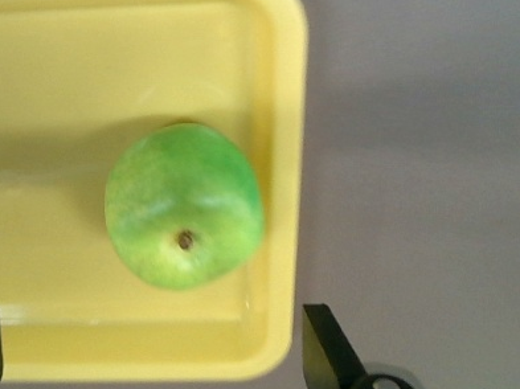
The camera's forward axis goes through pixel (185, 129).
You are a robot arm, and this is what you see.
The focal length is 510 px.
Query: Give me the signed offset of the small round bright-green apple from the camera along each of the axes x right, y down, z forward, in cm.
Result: -0.1, 3.2, 22.9
